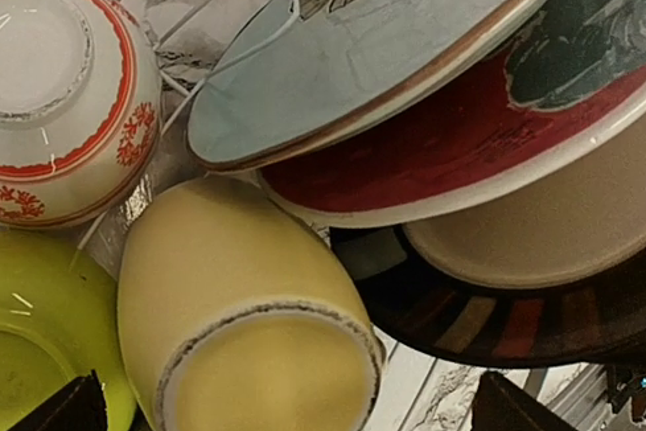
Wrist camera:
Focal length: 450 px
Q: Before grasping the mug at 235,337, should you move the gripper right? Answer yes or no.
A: No
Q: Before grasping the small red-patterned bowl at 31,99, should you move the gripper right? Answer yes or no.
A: No
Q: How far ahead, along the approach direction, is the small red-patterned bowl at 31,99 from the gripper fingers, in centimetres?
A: 6.1 cm
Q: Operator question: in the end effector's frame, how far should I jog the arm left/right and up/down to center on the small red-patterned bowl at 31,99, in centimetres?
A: Left 8.1 cm and up 5.6 cm
